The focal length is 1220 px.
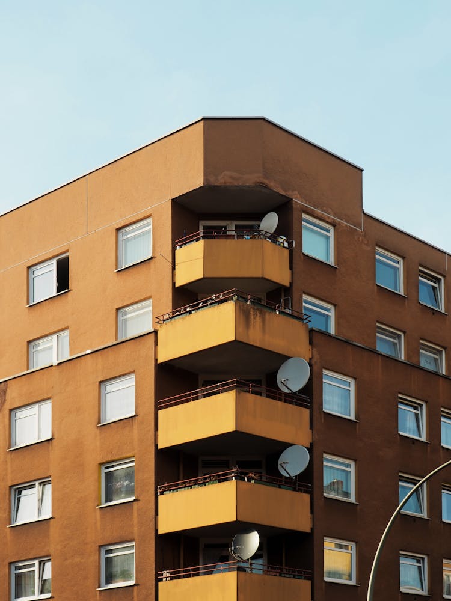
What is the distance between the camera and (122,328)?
124 ft

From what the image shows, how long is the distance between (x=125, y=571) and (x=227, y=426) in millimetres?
5295

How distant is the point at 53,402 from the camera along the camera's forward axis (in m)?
38.2

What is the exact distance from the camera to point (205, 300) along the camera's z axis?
35.3 meters

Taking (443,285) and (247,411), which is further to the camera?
(443,285)

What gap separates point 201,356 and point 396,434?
7217mm

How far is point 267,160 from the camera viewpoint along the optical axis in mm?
36750

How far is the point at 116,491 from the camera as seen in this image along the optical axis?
1396 inches

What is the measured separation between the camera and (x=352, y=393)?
3700cm

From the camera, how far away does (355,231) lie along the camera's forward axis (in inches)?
1548

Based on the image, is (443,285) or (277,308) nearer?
(277,308)

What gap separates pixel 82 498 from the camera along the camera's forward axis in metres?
36.1

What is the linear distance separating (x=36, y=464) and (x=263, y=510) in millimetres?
8641

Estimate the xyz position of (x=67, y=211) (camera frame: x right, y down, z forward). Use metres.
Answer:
(-5.29, -2.96, 40.56)

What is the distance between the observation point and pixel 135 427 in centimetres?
3522

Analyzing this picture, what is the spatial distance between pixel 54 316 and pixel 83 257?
86.5 inches

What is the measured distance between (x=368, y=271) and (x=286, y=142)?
5.21 meters

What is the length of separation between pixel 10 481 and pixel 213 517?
886cm

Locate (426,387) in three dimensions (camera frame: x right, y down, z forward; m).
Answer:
(6.56, 2.85, 39.66)

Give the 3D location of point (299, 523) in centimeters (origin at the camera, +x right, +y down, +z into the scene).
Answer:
(206, 618, 3375)
